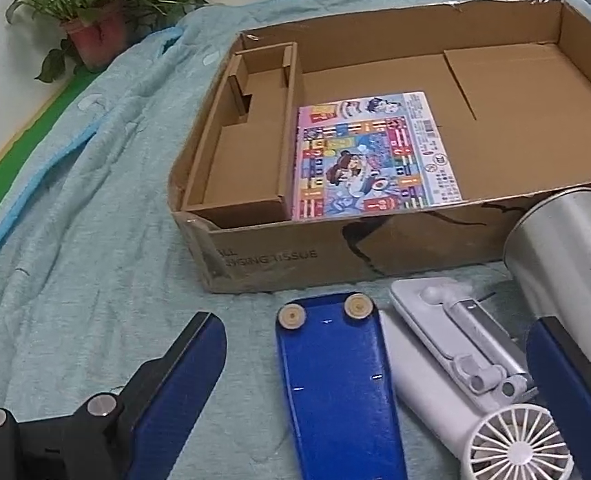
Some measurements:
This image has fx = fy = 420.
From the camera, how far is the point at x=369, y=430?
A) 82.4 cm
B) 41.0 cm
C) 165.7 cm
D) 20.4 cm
D
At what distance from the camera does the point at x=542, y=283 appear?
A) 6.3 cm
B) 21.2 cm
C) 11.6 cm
B
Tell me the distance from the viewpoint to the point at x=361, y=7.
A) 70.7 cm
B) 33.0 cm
A
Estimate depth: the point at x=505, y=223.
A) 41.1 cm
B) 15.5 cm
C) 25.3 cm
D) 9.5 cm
C
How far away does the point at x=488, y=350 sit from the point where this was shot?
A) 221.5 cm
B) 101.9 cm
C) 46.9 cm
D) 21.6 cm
D
